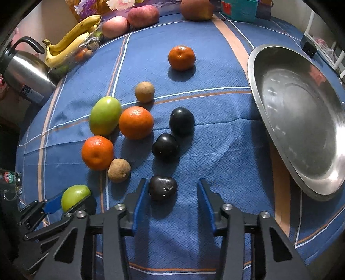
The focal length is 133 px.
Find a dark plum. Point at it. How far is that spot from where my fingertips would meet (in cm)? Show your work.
Where the fingertips would meet: at (172, 184), depth ~ 12.9 cm
Dark plum: at (163, 187), depth ~ 11.4 cm
Ahead = object depth - fingertip depth = 11.4 - 12.9 = -1.5 cm
Right of the fingertips ~ -0.9 cm
Down from the fingertips ~ -0.1 cm
Total distance = sqrt(ahead**2 + right**2 + down**2) = sqrt((-1.5)**2 + (-0.9)**2 + (-0.1)**2) = 1.8 cm
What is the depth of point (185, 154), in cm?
13.4
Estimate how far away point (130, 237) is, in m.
0.124
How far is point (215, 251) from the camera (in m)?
0.103
